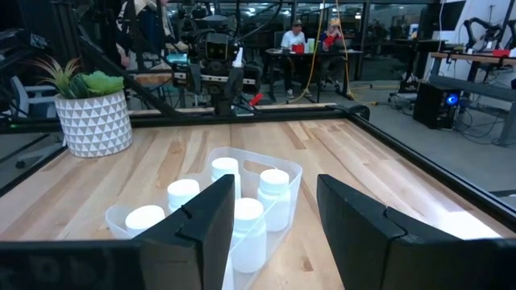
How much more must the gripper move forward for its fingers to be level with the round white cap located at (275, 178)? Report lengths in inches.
roughly 7.4 inches
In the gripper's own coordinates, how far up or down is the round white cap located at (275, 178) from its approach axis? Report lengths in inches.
3.7 inches down
